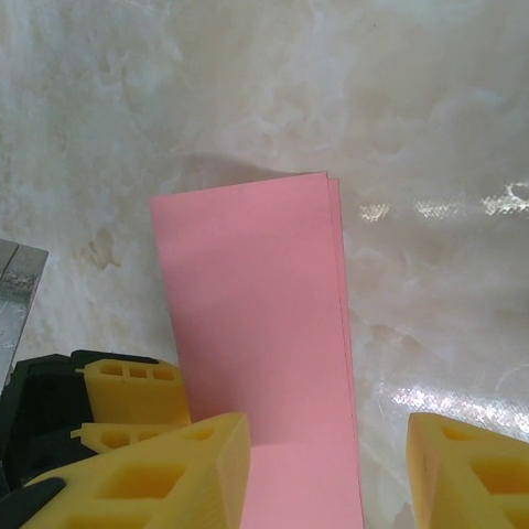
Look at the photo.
Give the horizontal offset in the image from the fingertips to the paper at [251, 252]. -> 29 mm left
if the hand moves 40 mm straight ahead, does it still fall short of the paper at [251, 252] -> yes
